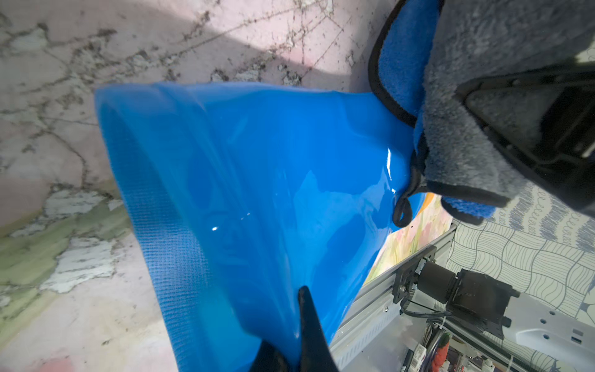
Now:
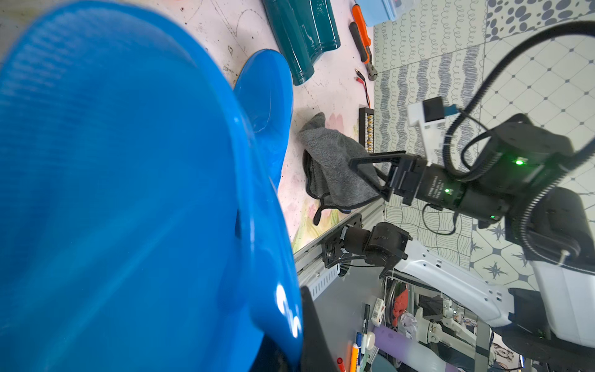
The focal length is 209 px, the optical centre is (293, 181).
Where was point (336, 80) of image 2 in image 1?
hidden
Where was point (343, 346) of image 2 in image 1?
out of view
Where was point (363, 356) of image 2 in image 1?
out of view
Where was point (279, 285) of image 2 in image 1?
moved
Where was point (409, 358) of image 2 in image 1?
out of view
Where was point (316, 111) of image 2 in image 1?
hidden
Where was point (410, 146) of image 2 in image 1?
hidden
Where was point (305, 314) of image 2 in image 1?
on the gripper
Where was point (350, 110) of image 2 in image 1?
hidden
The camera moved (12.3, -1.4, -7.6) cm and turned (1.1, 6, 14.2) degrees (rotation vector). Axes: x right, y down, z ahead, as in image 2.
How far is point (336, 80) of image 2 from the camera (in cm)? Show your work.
Match in image 1: hidden, so can't triangulate
Depth ≈ 49.4 cm
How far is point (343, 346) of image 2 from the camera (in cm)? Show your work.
Match in image 1: out of view, so can't triangulate
Depth ≈ 59.5 cm
